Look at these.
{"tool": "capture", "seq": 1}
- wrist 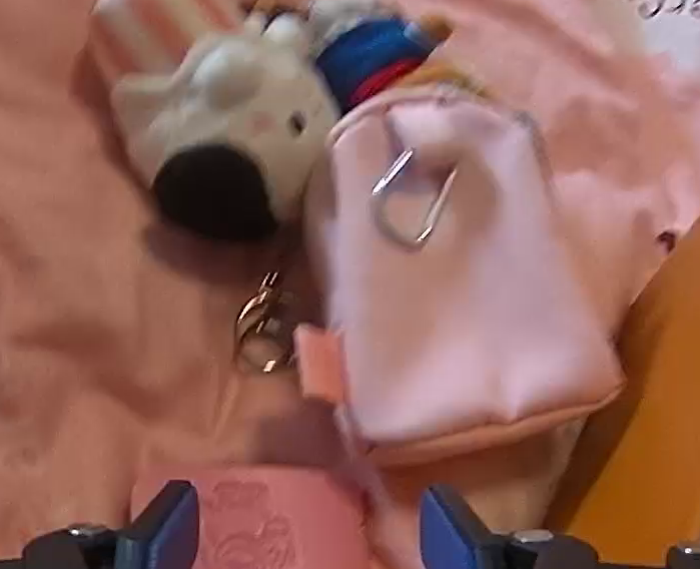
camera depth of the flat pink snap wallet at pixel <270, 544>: 21.6cm.
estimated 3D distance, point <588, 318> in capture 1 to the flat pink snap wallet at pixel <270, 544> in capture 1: 11.9cm.
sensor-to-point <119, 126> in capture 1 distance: 26.3cm.
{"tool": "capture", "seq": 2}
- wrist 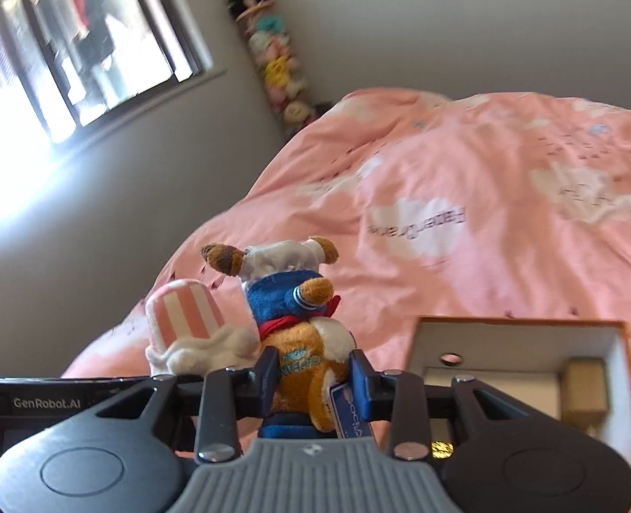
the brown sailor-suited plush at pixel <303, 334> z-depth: 13.6cm.
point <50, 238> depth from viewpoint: 103.0cm.
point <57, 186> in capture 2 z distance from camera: 103.9cm.
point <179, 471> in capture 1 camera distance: 22.9cm.
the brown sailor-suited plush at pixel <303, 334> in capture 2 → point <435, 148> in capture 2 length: 55.7cm.
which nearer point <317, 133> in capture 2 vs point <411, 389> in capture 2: Point <411, 389> in capture 2.
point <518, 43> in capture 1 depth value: 39.2cm.
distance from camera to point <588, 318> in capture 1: 22.7cm.
